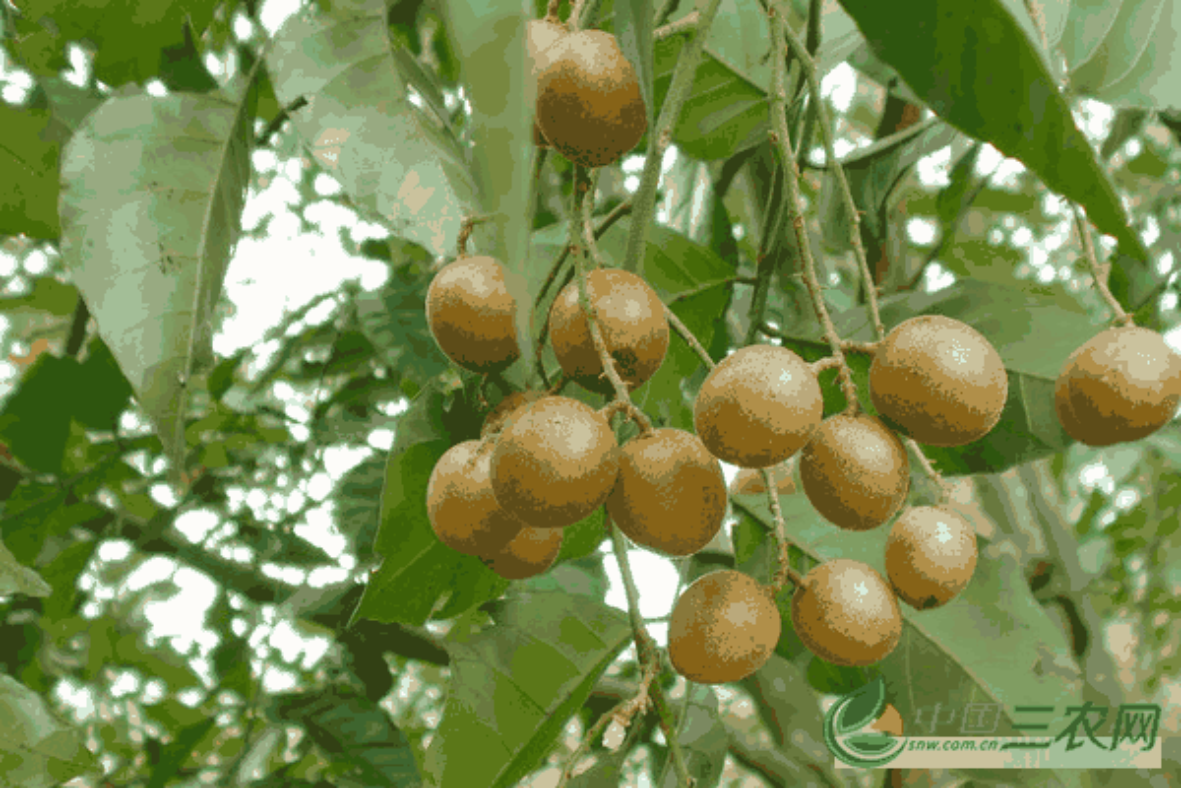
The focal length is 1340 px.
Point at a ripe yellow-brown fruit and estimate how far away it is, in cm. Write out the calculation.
Position in the image: (937, 381)
Edge pixels: (876, 351), (1000, 412)
Apparent span = sqrt((1000 - 876)**2 + (412 - 351)**2) = 138 px
Physical span ~ 2.5 cm
Depth = focal length * physical span / apparent span = 1340 * 2.5 / 138 = 24.3 cm
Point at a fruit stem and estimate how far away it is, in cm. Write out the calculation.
Position in the image: (587, 296)
Edge pixels: (575, 166), (642, 424)
Apparent span = sqrt((642 - 575)**2 + (424 - 166)**2) = 267 px
Physical span ~ 4.4 cm
Depth = focal length * physical span / apparent span = 1340 * 4.4 / 267 = 22.1 cm
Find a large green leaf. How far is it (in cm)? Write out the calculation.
Position in the image: (154, 237)
Edge pixels: (158, 99), (174, 469)
Apparent span = sqrt((174 - 158)**2 + (469 - 99)**2) = 370 px
Physical span ~ 7.1 cm
Depth = focal length * physical span / apparent span = 1340 * 7.1 / 370 = 25.7 cm
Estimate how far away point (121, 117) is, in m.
0.271
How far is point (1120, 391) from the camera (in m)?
0.262
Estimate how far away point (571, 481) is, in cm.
22.0
